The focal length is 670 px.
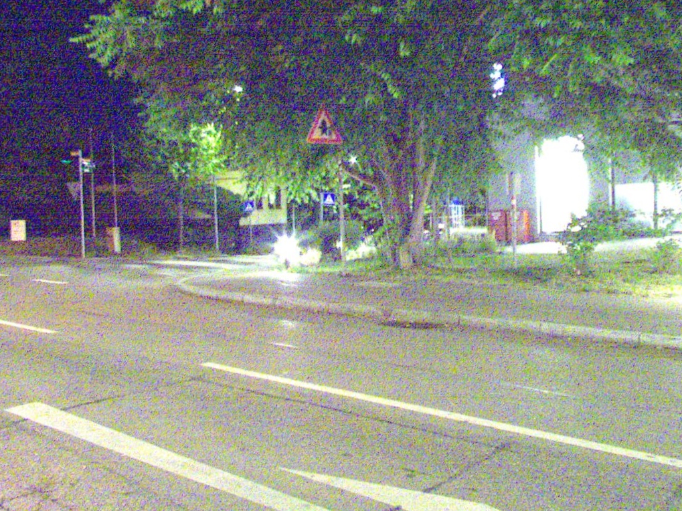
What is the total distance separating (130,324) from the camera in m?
9.14

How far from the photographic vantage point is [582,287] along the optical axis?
10408mm

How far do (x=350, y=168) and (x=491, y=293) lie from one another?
5.14 metres

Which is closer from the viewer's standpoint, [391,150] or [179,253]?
[391,150]

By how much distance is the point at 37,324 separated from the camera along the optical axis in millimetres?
9296

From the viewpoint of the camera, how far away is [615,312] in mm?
8070

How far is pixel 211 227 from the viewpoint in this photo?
39358 millimetres

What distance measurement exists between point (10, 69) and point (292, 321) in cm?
2583

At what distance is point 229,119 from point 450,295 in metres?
5.50

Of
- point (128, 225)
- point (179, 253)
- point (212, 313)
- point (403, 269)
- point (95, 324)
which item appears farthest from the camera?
point (128, 225)

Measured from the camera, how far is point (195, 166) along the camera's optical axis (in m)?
30.5

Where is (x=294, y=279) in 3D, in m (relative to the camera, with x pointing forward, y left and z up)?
(12.91, 0.87, -0.43)

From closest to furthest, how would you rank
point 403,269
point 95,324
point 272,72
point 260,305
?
1. point 95,324
2. point 260,305
3. point 272,72
4. point 403,269

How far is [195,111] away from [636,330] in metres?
9.79

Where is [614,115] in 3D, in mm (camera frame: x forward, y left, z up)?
(12460, -5225, 2590)

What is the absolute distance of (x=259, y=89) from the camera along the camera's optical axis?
1469 centimetres

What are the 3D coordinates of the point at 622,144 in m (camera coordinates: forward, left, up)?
(10.57, -4.54, 1.75)

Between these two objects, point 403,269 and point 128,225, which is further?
point 128,225

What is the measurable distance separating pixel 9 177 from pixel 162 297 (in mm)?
24694

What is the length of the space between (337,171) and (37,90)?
21.2 m

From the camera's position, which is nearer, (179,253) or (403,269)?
(403,269)

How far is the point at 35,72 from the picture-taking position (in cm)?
3119

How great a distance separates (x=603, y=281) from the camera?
10.7 meters
